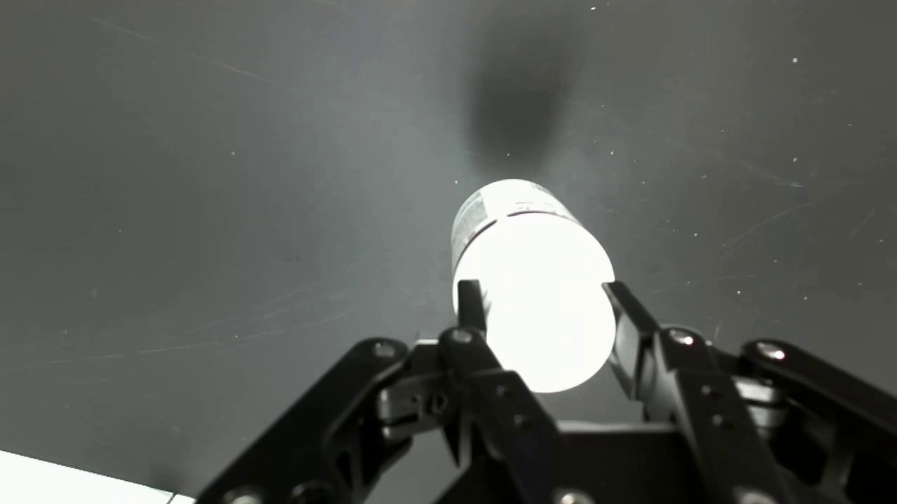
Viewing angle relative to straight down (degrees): 24
